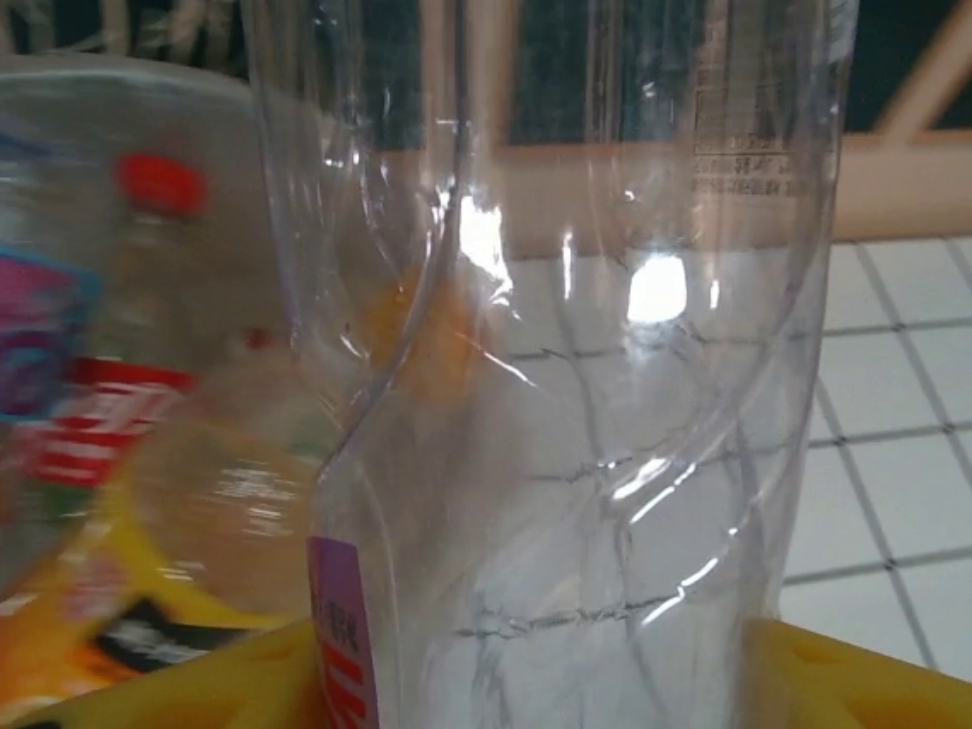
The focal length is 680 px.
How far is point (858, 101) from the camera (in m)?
0.509
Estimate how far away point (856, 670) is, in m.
0.075
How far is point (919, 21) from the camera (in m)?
0.456
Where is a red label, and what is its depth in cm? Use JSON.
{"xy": [117, 402], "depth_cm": 24.1}
